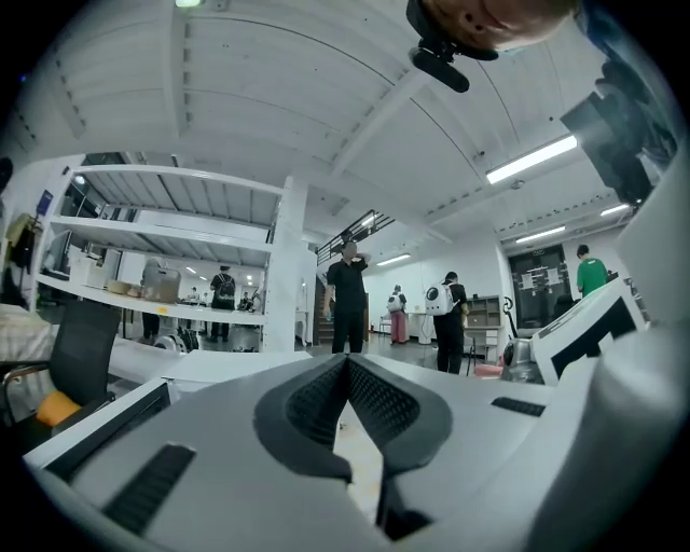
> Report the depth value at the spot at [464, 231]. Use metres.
3.219
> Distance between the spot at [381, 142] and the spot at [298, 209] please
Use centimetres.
120.4
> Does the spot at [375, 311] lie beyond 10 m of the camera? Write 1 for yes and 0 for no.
0
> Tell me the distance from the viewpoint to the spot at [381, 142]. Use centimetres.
149.6
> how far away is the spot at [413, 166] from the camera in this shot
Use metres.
1.777
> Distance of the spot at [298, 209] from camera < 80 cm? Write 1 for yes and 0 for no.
0
